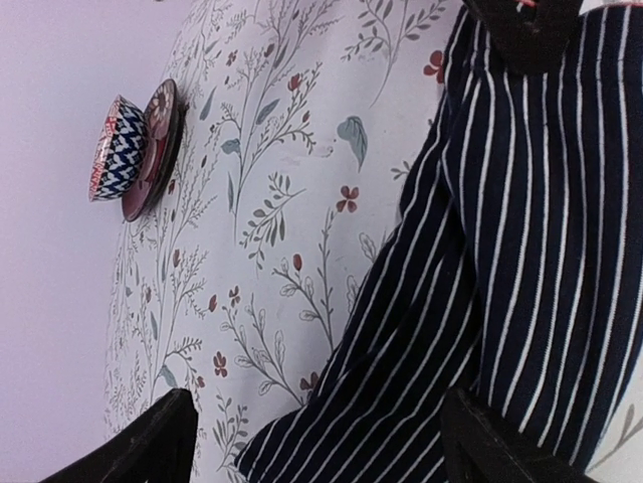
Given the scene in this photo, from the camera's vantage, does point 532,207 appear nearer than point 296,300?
Yes

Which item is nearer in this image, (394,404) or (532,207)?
(532,207)

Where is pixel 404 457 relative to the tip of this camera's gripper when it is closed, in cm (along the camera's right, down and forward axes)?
(2.8, 2.2, 0.2)

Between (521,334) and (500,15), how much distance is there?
0.085 meters

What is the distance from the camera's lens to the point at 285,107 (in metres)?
0.185

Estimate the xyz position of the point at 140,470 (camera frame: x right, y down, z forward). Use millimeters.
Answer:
(-41, 53, 58)

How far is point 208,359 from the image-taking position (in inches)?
8.04

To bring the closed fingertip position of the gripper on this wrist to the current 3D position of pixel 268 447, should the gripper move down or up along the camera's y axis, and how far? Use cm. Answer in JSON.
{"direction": "down", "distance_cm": 4.9}

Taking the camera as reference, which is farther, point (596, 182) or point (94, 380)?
point (94, 380)

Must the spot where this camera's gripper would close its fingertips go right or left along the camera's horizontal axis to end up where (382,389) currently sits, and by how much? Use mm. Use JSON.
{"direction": "right", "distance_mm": 21}

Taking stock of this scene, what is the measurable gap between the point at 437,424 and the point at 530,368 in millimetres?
36

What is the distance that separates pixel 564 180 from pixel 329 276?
9.7 cm

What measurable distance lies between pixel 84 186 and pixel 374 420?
45.2cm

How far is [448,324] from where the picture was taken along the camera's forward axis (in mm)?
97

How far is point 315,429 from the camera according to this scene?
0.407 ft

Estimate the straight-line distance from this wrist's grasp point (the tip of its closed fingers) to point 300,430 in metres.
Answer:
0.047

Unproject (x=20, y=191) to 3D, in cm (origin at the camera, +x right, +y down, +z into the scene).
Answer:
(-38.3, -5.8, 32.2)

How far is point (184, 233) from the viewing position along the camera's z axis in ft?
0.834

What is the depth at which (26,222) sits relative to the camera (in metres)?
0.334

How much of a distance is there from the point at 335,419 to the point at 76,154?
447mm

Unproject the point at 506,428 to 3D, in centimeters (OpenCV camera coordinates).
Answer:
(4.6, 4.6, 6.6)

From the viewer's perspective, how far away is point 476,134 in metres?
0.096

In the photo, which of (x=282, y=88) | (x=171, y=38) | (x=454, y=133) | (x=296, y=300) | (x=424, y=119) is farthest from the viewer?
(x=171, y=38)

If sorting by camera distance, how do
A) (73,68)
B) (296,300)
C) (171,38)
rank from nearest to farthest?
(296,300) → (73,68) → (171,38)

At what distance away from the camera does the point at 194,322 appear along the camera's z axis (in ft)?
0.737

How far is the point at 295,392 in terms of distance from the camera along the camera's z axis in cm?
14.7

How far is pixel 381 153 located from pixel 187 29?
40.9cm
